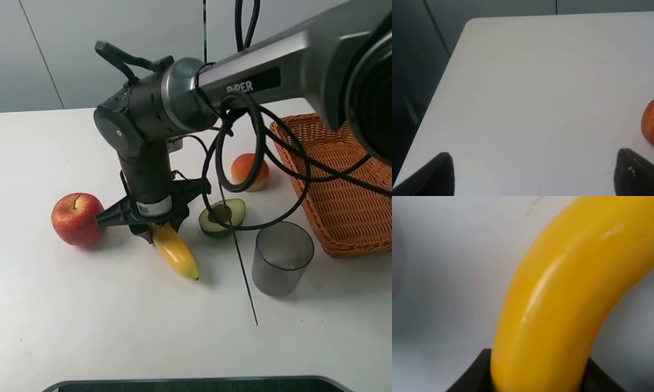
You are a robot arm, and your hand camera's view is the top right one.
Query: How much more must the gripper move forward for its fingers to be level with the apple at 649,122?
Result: 0.18 meters
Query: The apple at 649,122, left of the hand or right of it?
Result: right
